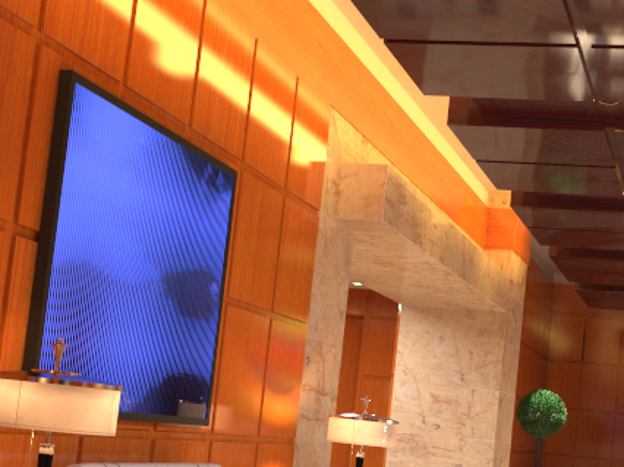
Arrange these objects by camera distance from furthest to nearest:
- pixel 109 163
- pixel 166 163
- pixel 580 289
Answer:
1. pixel 580 289
2. pixel 166 163
3. pixel 109 163

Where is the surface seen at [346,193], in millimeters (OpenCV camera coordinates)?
(261, -292, 9726)

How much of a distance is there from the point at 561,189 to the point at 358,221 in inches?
72.2

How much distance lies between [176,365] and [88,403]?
248cm

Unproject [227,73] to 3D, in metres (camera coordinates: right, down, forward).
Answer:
(-0.47, -0.89, 7.39)

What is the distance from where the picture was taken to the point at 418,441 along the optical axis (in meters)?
15.4

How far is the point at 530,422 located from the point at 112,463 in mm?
12099

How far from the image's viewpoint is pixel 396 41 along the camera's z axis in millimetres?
7055

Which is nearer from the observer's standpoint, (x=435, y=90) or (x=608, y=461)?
(x=435, y=90)

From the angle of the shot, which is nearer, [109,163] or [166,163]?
[109,163]

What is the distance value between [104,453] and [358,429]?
237 centimetres

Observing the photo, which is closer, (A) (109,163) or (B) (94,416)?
(B) (94,416)

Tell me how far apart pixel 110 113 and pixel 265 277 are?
2.45m

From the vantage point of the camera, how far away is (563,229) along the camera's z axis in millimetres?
12407

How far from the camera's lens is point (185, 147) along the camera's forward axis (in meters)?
6.74

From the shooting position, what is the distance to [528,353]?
1964 cm

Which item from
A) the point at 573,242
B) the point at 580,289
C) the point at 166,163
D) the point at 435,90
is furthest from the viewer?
the point at 580,289

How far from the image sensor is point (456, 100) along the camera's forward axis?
8.75 meters

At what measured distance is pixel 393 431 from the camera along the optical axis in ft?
27.2

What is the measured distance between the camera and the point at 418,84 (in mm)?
7814

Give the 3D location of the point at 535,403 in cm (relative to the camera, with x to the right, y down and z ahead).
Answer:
(300, 228, 1719)

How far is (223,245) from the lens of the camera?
733cm

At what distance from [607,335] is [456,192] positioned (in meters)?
8.96
